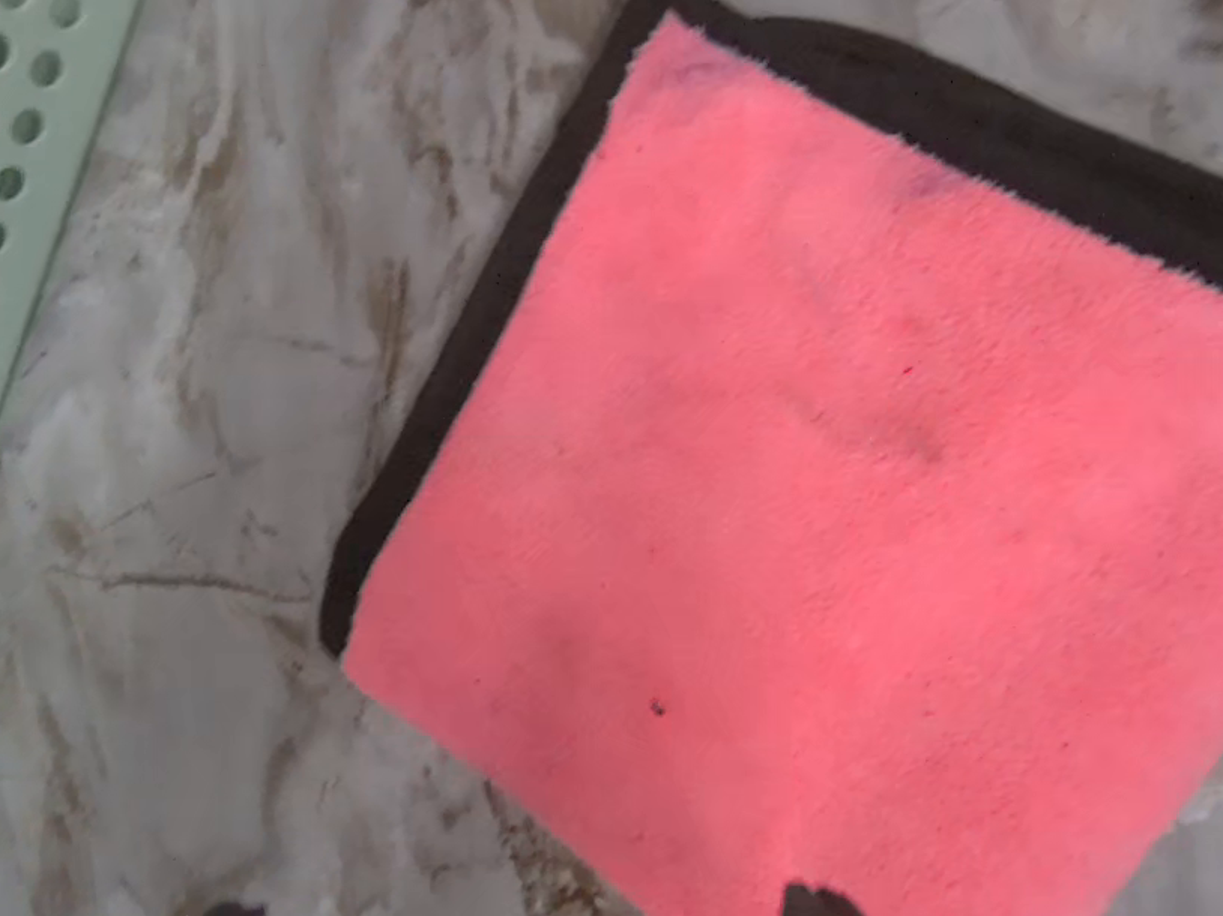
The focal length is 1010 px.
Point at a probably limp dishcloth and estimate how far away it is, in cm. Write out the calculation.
Pixel: (917, 448)
Edge pixels: (584, 858), (1042, 110)
Size in the image = √((1042 − 584)² + (858 − 110)²) = 877 px
True size ≈ 15.9 cm
Depth = focal length × true size ÷ size in the image = 1010 × 15.9 ÷ 877 = 18.3 cm
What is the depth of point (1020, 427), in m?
0.172
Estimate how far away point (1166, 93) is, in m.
0.172
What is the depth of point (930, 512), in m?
0.177
